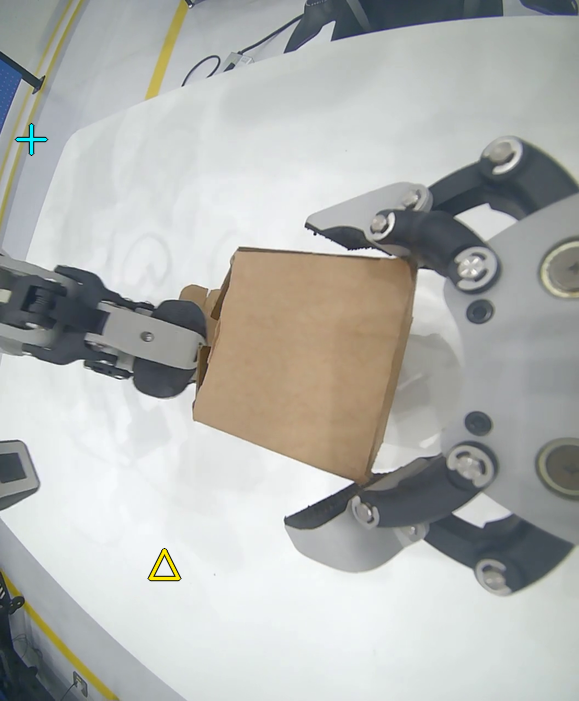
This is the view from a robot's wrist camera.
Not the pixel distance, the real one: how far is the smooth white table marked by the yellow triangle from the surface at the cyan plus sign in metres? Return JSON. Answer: {"answer_m": 3.149}
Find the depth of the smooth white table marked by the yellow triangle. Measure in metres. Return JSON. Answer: {"answer_m": 0.218}
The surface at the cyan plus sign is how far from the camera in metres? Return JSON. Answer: {"answer_m": 1.776}
